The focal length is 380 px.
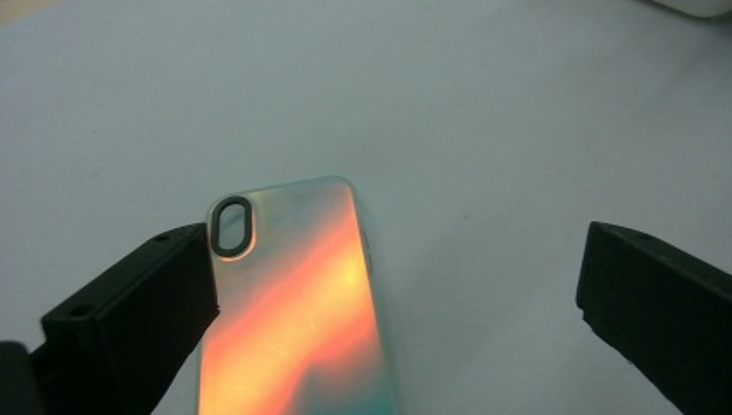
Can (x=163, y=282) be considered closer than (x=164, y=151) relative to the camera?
Yes

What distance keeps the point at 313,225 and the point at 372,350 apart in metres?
0.064

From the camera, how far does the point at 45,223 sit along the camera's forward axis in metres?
0.190

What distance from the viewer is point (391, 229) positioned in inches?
7.33

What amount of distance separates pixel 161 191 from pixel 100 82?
0.367 ft

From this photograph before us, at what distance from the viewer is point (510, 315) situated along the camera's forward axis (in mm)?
163

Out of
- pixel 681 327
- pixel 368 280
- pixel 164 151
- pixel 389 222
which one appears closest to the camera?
pixel 681 327

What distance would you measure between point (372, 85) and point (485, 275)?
0.458 feet

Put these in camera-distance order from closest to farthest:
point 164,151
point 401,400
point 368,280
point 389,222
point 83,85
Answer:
point 401,400 → point 368,280 → point 389,222 → point 164,151 → point 83,85

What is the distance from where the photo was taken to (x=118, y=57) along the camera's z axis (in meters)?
0.262

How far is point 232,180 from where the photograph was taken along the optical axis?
0.668 ft

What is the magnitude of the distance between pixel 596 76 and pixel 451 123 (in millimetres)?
106

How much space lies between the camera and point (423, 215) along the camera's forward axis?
7.48 inches

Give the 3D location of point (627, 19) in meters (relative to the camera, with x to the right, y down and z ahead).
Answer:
(0.190, -0.136, 0.270)

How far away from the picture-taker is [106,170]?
0.208m

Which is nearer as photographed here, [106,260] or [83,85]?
[106,260]

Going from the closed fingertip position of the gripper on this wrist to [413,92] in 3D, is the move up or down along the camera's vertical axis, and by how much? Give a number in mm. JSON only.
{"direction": "up", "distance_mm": 80}

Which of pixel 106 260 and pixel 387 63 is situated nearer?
pixel 106 260

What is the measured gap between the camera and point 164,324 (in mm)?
70

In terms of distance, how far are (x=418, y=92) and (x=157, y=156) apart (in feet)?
0.526

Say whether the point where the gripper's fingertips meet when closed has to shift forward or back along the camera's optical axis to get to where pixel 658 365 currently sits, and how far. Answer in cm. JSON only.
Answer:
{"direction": "back", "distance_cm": 4.5}

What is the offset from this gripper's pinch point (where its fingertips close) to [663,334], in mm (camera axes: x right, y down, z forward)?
(44, 15, -46)

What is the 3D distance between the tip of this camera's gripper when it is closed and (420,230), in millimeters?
74

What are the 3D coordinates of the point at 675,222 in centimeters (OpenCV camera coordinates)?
(15.3, 0.7, 18.4)

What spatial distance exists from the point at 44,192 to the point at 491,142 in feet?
0.811

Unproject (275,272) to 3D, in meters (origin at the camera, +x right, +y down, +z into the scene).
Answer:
(-0.041, 0.029, 0.169)

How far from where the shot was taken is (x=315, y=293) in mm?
164
